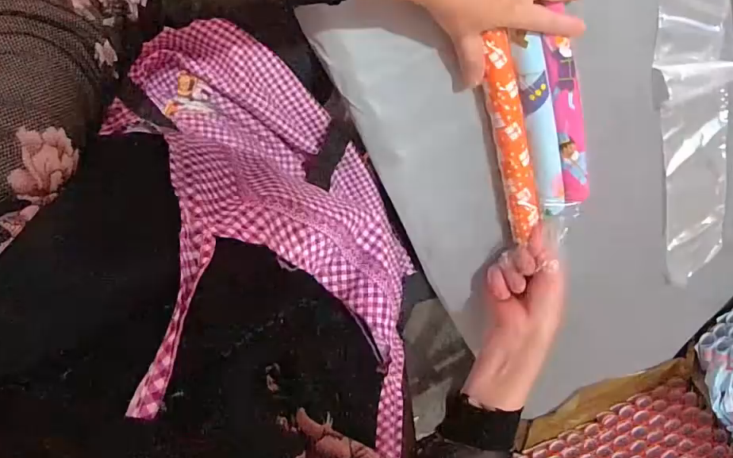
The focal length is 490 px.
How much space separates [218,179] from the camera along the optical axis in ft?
0.835

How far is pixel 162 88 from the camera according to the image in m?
0.385

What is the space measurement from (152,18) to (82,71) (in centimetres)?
7.9

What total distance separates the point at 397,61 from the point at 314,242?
0.177 m

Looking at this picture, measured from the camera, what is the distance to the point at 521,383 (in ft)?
1.439

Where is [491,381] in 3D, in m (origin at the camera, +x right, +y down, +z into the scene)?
(0.120, 0.147, 0.441)

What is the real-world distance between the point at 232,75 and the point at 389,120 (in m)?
0.136

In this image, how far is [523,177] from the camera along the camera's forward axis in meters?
0.420

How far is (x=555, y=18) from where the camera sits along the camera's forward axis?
33.4cm

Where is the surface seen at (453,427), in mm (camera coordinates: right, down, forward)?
(128, 288, 658)

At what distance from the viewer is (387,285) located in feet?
1.033

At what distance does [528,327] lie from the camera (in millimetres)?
437

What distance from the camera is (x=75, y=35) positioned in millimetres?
165

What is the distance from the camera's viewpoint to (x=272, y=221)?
0.808 ft

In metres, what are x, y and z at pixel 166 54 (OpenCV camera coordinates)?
(-0.167, -0.143, 0.367)
